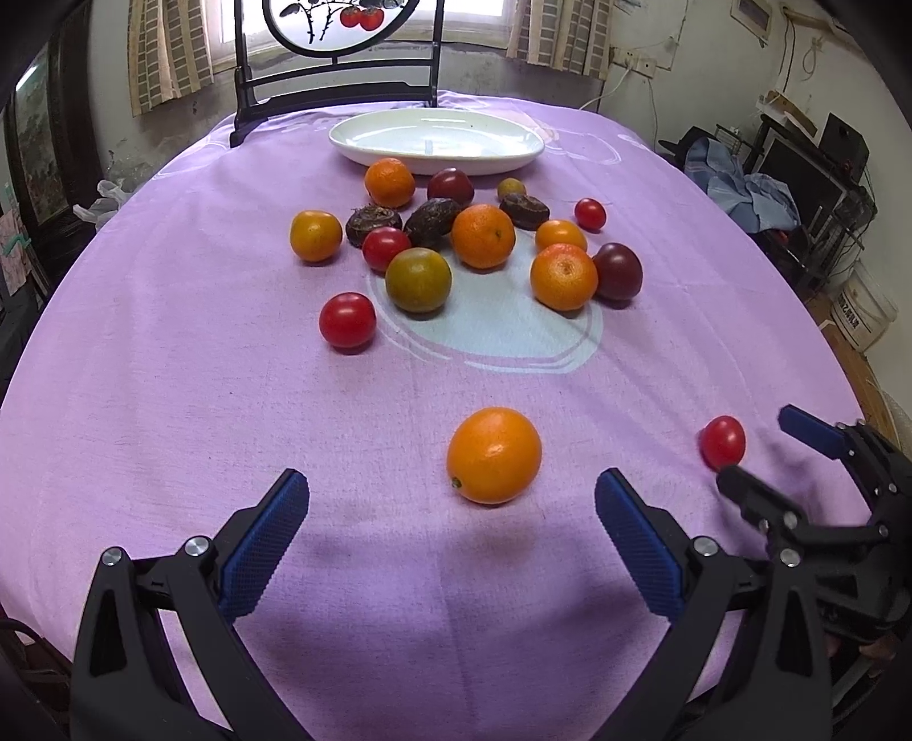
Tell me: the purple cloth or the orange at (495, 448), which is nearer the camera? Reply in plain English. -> Of the purple cloth and the orange at (495, 448), the camera is closer to the orange.
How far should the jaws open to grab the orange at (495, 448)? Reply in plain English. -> The span of the orange at (495, 448) from edge to edge is 3.6 cm.
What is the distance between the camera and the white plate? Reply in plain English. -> Looking through the camera, the white plate is about 37.9 cm away.
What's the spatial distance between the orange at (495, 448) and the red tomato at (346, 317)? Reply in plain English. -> The direct distance between the orange at (495, 448) and the red tomato at (346, 317) works out to 9.8 cm.
